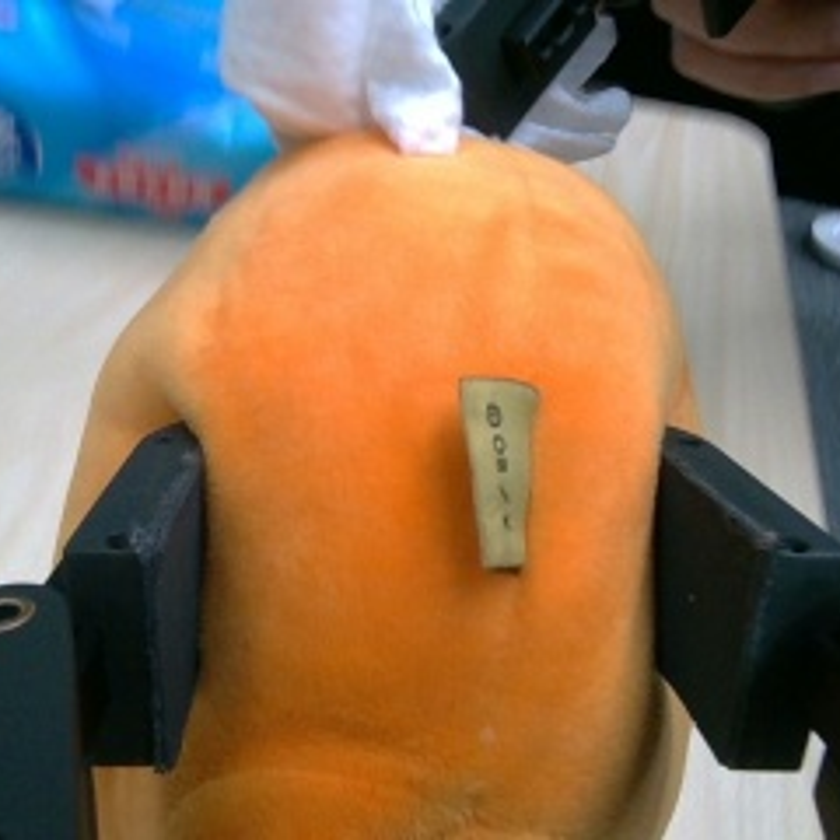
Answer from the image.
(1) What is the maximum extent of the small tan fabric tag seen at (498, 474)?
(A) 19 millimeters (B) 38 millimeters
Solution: A
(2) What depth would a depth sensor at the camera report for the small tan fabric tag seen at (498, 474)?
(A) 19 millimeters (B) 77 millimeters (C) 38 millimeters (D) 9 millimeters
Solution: B
